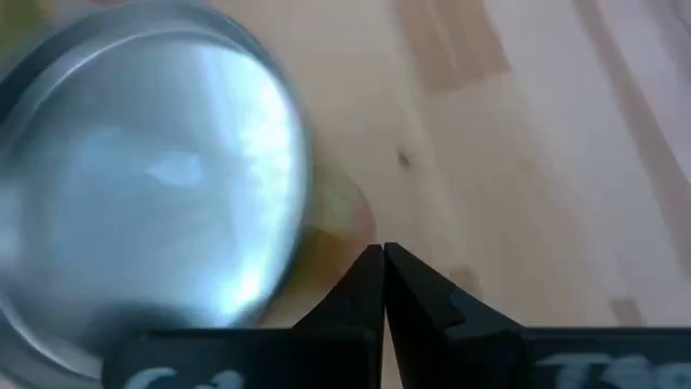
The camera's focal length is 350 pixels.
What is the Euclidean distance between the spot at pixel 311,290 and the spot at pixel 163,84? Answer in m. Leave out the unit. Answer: 0.116
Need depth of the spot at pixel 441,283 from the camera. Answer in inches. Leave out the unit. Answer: 3.0
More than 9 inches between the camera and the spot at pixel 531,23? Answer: nope
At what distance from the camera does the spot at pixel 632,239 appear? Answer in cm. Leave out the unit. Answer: 13.4
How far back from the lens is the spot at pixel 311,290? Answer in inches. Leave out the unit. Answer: 5.9
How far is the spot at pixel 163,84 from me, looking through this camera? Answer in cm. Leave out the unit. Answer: 16.1
